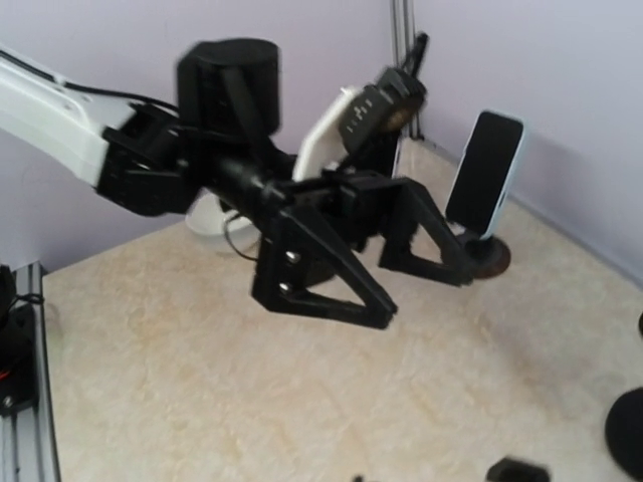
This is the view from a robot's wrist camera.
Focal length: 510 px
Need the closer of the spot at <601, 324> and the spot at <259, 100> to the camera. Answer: spot at <259, 100>
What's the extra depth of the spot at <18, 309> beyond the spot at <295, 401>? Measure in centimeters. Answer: 16.4
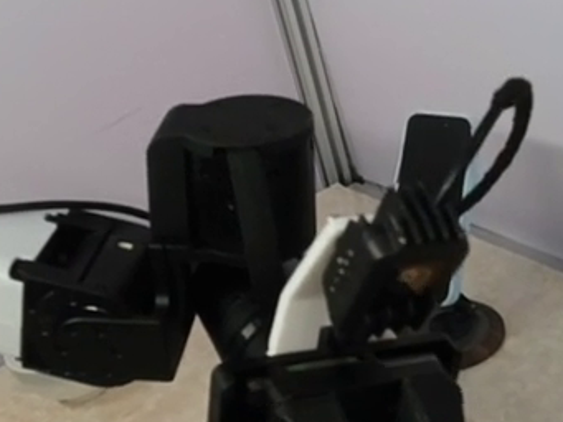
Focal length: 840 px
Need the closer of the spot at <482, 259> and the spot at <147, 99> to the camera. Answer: spot at <482, 259>
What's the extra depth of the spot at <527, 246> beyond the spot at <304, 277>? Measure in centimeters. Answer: 54.2
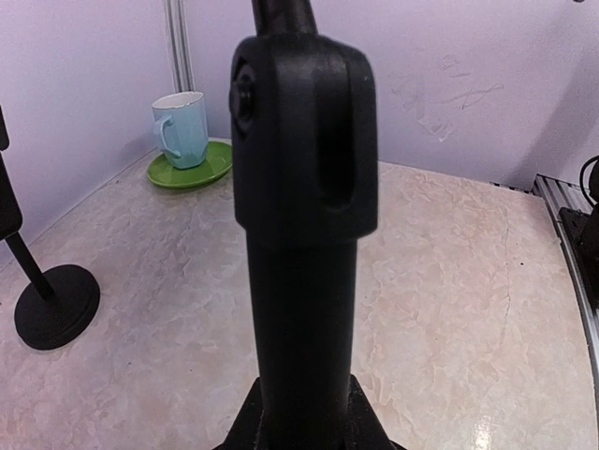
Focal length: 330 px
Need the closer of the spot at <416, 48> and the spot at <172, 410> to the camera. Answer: spot at <172, 410>
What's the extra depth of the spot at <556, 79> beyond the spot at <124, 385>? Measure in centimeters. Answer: 16.6
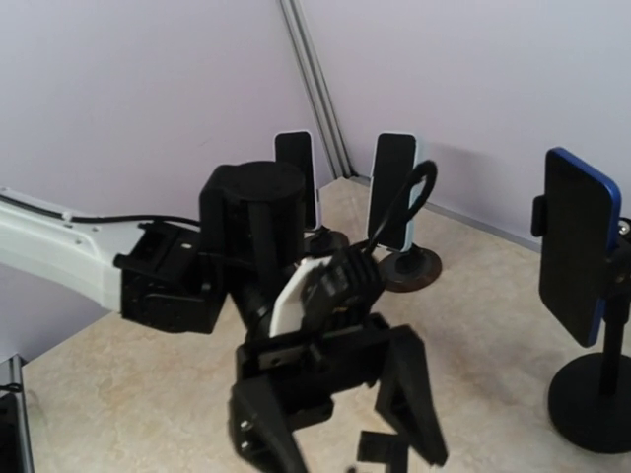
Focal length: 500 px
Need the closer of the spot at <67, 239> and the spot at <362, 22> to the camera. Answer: spot at <67, 239>
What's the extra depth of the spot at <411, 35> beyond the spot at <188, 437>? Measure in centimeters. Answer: 12.4
